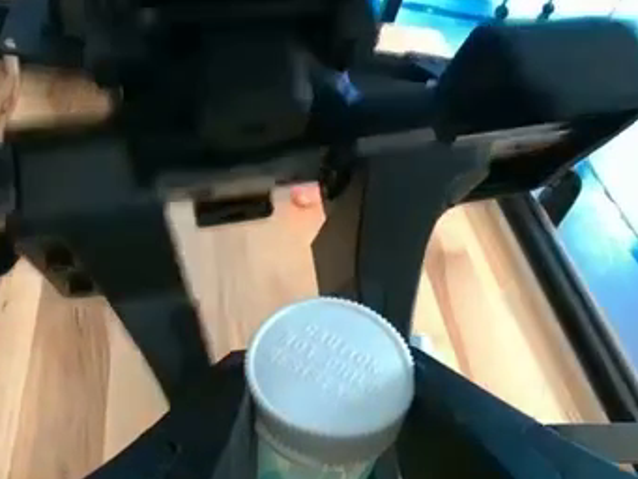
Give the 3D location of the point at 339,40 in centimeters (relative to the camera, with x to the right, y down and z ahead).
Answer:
(0.5, -4.8, 14.9)

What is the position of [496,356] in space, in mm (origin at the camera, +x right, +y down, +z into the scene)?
(120, 80, 420)

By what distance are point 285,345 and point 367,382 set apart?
14 millimetres

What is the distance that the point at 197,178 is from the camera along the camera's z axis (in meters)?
0.137

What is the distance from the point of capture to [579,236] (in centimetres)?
208.6

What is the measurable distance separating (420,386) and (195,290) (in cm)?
31.5

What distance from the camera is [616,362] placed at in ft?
1.410

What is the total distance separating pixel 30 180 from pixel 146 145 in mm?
25

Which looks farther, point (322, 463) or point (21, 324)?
point (21, 324)

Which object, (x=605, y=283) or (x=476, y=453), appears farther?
(x=605, y=283)

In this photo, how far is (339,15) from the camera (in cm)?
14.8

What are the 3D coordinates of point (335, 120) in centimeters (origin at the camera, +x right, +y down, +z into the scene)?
(0.4, -2.9, 15.1)

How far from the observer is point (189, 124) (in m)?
0.135

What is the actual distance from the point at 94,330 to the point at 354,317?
0.939ft

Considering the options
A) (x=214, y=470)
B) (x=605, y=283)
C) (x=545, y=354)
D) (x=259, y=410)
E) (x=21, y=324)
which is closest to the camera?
(x=214, y=470)

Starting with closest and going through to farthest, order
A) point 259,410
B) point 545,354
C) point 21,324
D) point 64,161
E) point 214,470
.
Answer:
point 214,470
point 259,410
point 64,161
point 21,324
point 545,354

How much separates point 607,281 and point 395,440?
2.059 meters

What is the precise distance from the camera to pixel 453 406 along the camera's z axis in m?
0.081

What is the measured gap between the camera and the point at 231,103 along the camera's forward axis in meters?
0.134

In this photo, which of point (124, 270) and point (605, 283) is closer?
point (124, 270)

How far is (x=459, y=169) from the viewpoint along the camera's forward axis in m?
0.159

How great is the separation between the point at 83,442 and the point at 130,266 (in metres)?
0.205

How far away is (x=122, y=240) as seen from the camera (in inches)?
5.18
